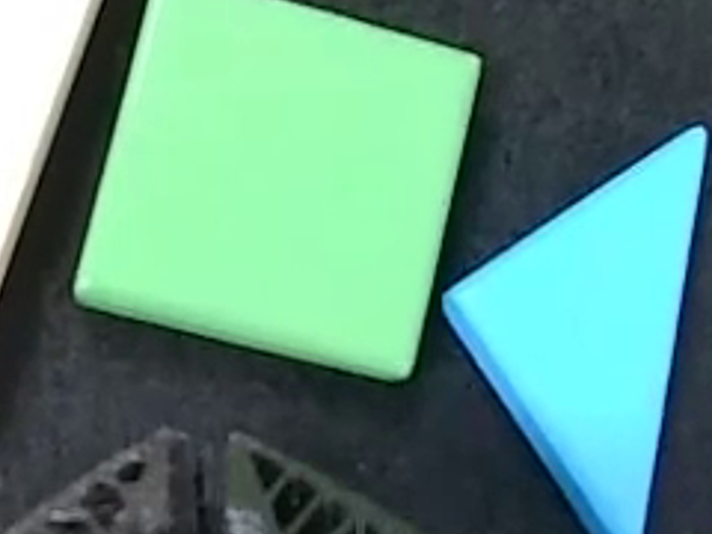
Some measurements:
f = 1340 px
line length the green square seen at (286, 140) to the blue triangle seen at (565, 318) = 0.04 m
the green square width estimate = 0.04 m
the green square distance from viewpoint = 0.14 m
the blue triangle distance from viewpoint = 0.15 m
